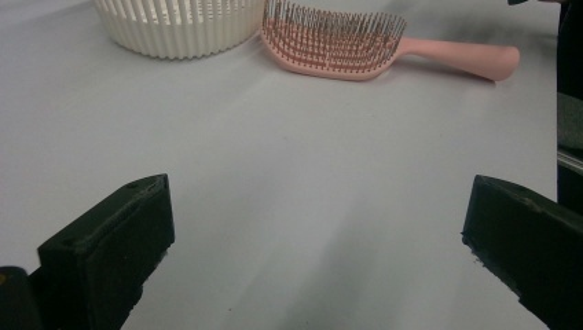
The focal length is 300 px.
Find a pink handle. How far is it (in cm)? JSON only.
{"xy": [488, 61], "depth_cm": 25.4}
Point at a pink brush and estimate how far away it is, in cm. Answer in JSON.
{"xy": [345, 46], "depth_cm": 26.5}
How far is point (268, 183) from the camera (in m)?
0.178
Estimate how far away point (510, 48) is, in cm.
25.5
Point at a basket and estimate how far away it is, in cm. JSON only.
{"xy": [168, 29], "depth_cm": 21.5}
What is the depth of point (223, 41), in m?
0.242
